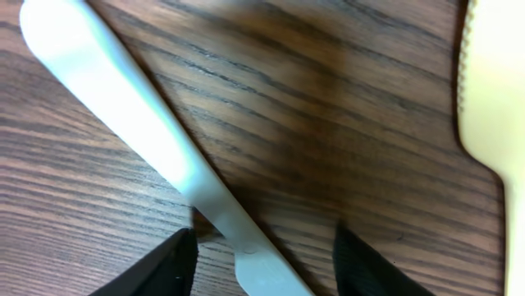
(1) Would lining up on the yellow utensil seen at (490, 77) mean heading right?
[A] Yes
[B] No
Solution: A
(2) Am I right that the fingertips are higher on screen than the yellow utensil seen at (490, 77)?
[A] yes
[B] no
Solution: B
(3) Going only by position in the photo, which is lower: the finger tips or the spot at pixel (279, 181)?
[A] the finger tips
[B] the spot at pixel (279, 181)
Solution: A
